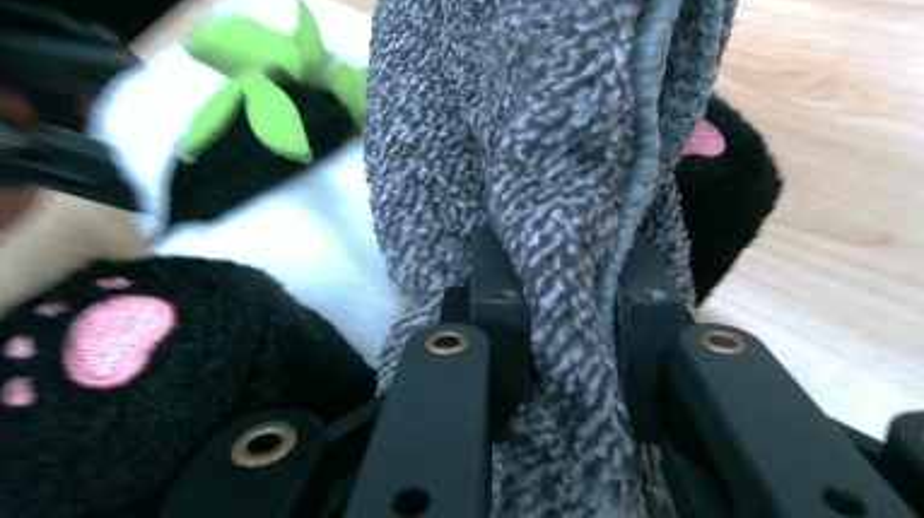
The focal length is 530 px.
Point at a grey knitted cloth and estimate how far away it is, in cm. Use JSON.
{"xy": [548, 39], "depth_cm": 8.1}
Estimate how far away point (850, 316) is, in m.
0.173
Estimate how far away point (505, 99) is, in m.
0.087
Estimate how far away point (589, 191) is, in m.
0.079
